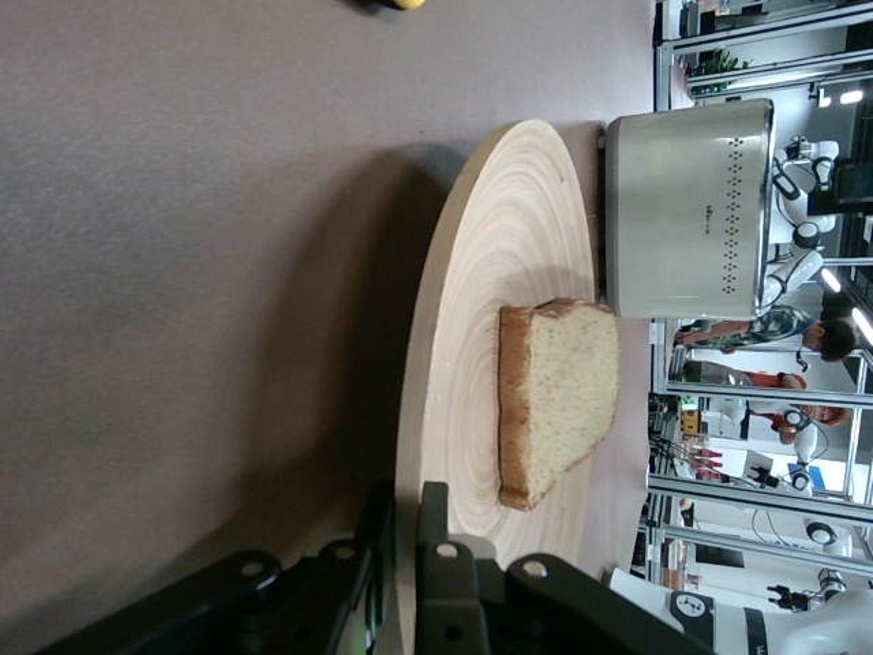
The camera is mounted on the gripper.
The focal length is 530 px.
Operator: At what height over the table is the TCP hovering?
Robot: roughly 3.7 centimetres
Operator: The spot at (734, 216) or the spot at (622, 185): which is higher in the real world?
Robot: the spot at (734, 216)
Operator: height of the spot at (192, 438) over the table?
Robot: roughly 0.0 centimetres
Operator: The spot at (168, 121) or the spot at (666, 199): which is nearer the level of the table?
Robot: the spot at (168, 121)
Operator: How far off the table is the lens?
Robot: roughly 11.7 centimetres
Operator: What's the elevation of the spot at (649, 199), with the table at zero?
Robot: roughly 5.8 centimetres
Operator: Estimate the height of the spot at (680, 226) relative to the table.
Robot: roughly 9.1 centimetres
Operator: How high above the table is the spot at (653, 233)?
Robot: roughly 6.2 centimetres
